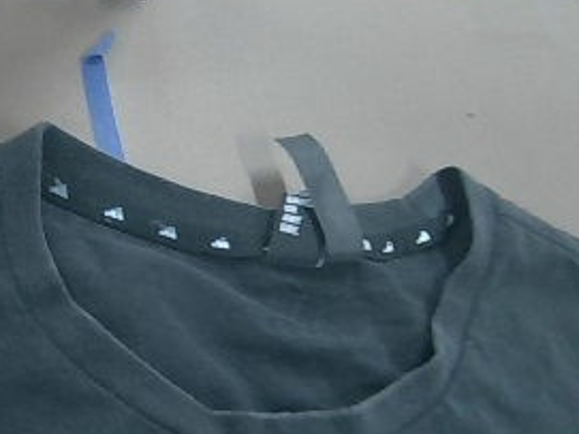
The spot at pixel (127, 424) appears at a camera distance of 12.0 in.
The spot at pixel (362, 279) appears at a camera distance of 15.2 in.
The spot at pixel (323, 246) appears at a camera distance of 14.6 in.
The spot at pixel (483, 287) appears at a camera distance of 16.3 in.
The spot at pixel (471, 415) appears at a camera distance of 14.8 in.
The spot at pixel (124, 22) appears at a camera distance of 15.4 in.
